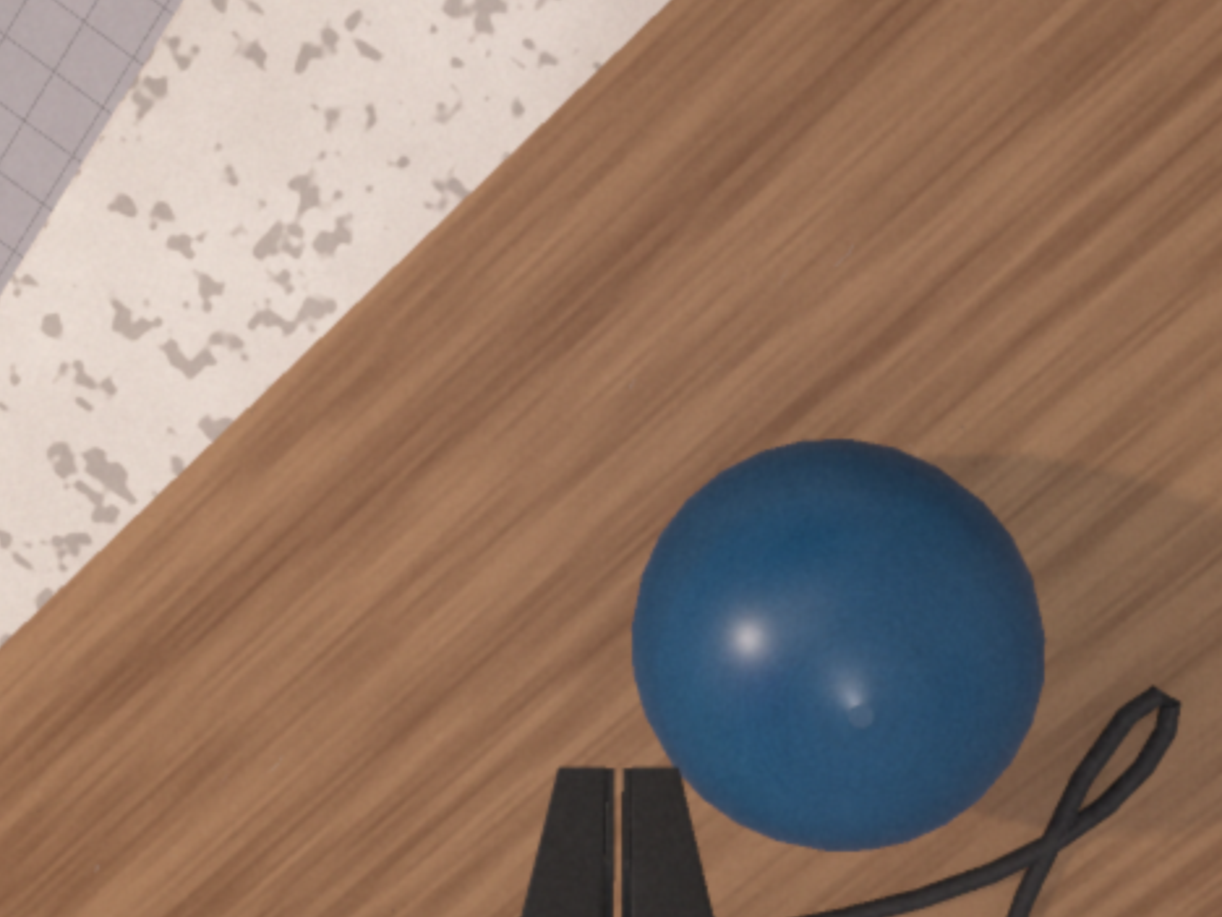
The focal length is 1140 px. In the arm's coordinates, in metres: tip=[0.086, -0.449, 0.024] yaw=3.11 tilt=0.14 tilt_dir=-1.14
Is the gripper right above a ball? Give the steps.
Ball: at (839, 646)
Spot straight below the gripper: (644, 660)
Error right in the image ≈ 0.030 m
Error up in the image ≈ 0.010 m
Image right, in the arm's axes = (cos(yaw), sin(yaw)) = (cos(3.11), sin(3.11)) = (-1.000, 0.032)
Image up, in the arm's axes = (-sin(yaw), cos(yaw)) = (-0.032, -1.000)
Move = error right × image right + error up × image up = 0.030 × (-1.000, 0.032) + 0.010 × (-0.032, -1.000) = (-0.030, -0.009) m
New position = tip + move = (0.086, -0.449) + (-0.030, -0.009) = (0.056, -0.458) m
Length of the move = √((-0.030)² + (-0.009)²) = 0.031 m
Lined up (within 0.02 m)? 0.031 ≥ 0.02, so no
